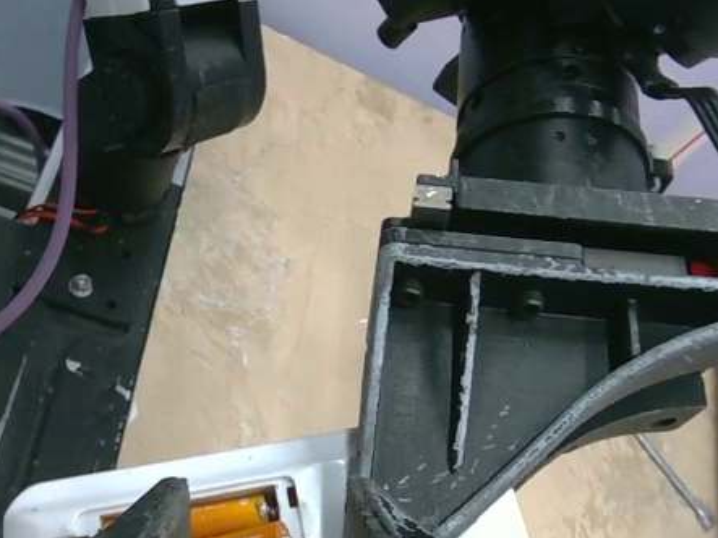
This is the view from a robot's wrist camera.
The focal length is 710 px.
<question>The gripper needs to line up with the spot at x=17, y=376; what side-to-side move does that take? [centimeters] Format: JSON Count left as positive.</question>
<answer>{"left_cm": 13}</answer>
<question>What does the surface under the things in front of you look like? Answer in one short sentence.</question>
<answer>It is a light tan, worn surface that looks like bare wood.</answer>
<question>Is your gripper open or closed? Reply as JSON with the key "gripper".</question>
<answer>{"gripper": "open"}</answer>
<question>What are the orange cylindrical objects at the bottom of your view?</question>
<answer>Batteries</answer>
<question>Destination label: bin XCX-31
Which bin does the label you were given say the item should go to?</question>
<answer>Bin XCX-31</answer>
